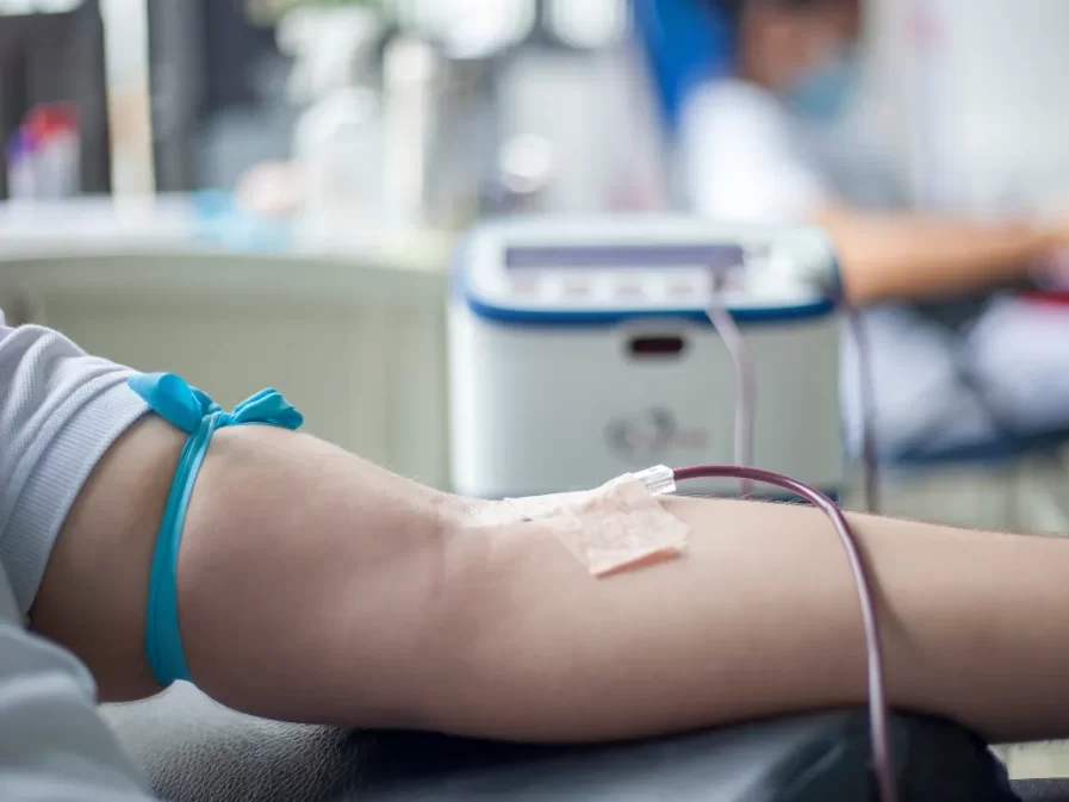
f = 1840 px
how far away is the machine control panel at (x=632, y=266) from point (x=362, y=364)
=> ~0.21 m
Out of the blue face mask and point (x=362, y=142), which one is the farther away?
=> The blue face mask
Which sits further from the lens, the white medical device or point (x=228, y=486)?
=> The white medical device
quick check: the machine control panel or point (x=865, y=1) closer to cam?
=> The machine control panel
From this vantage point, how far off is point (x=362, y=364)?
=> ~1.28 m
Could you tell me how far apart the blue face mask at (x=825, y=89) and point (x=865, y=1) really are?
=> ~0.13 m
Find the distance between the white medical device at (x=636, y=353) and point (x=362, y=142).
=> ~0.42 m
